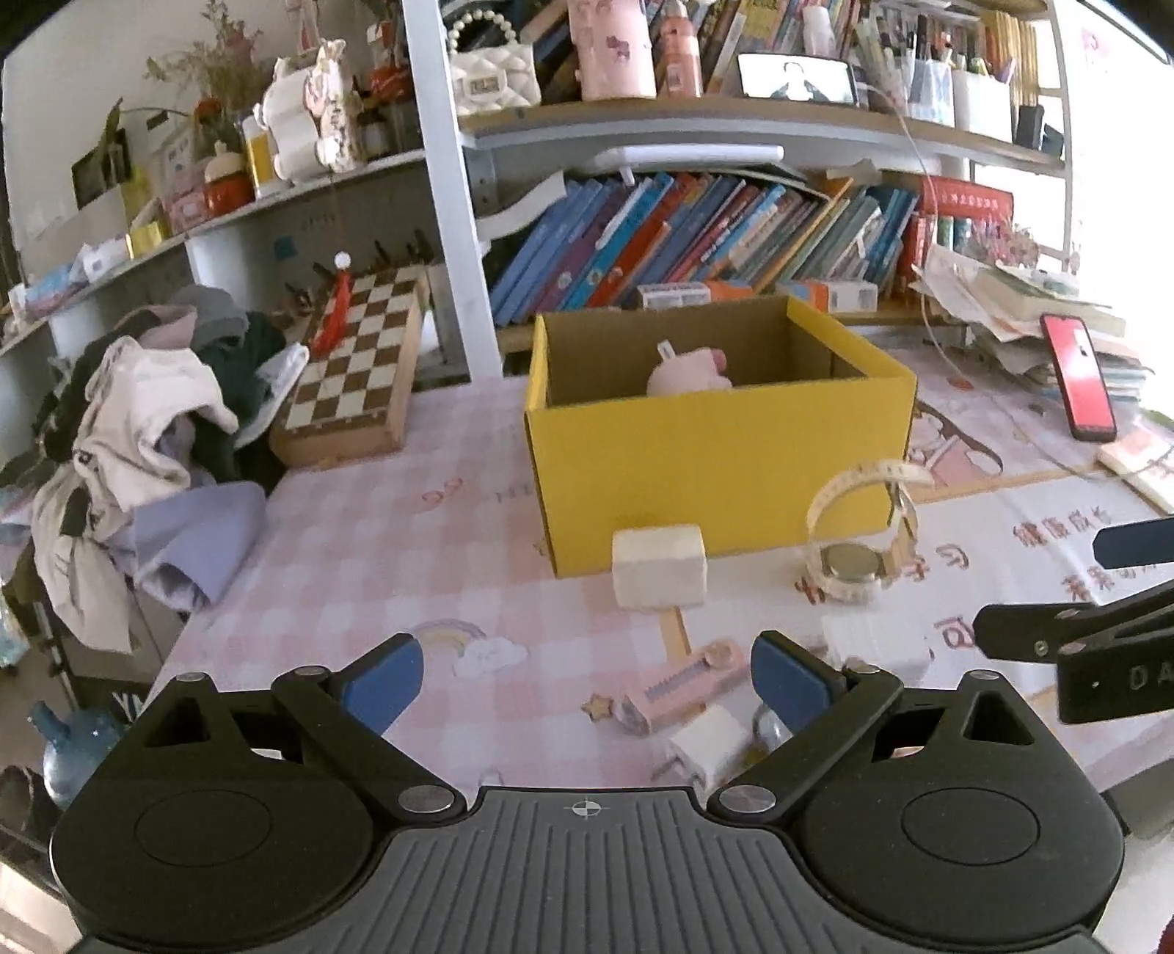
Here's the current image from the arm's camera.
Input: Which one is closer to the lens, the white charger plug located at (705, 749) or the white watch located at (859, 551), in this image?
Output: That would be the white charger plug.
Input: Does the cream block located at (659, 567) have a width larger than 130 mm? (Y/N)
Output: N
Input: How far does the cream block located at (659, 567) sit from the yellow cardboard box located at (720, 470)? Roughly is fine.
Output: 66 mm
Input: The yellow cardboard box located at (720, 470) and the pink plush toy located at (690, 371): which one is nearer to the camera?
Output: The yellow cardboard box is the nearer one.
Input: Tell which is farther away: the chessboard box located at (353, 375) or the cream block located at (659, 567).
Output: The chessboard box sits farther back.
